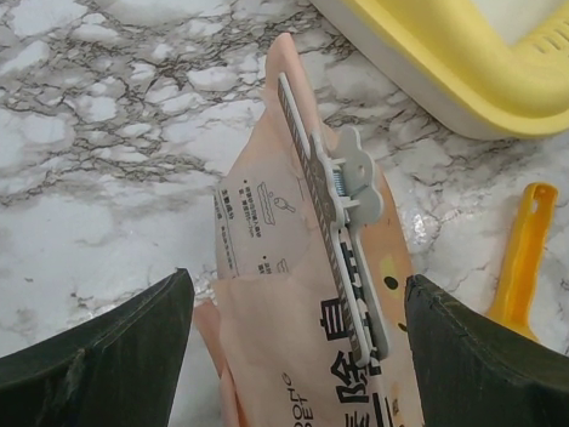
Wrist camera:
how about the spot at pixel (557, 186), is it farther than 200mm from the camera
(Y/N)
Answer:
Y.
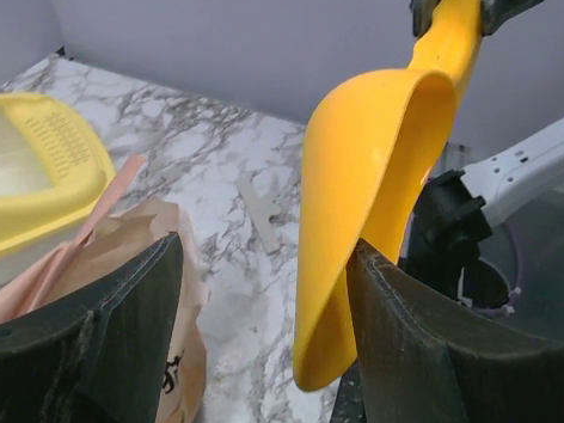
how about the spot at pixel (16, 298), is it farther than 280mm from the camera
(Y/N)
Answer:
N.
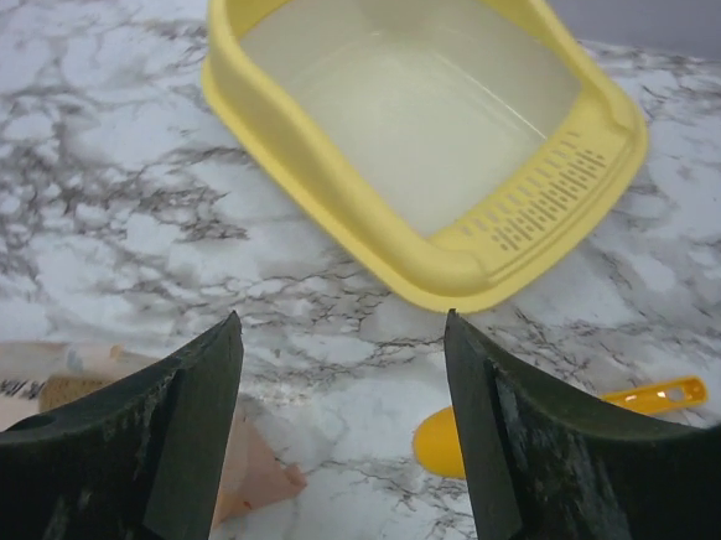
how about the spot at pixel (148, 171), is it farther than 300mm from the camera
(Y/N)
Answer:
Y.
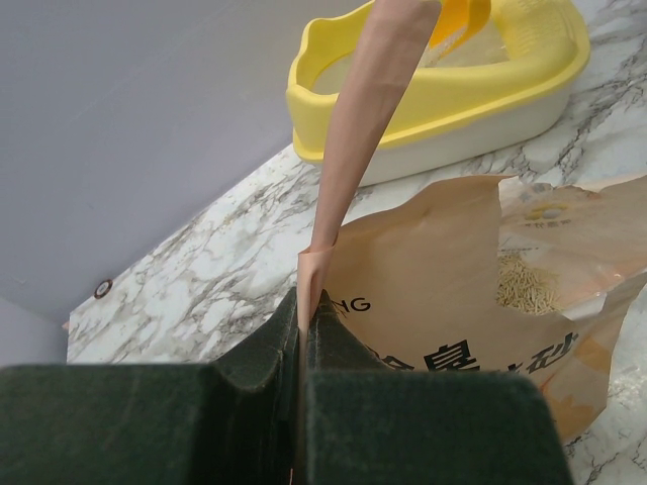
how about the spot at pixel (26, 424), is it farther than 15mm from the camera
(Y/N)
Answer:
Y.
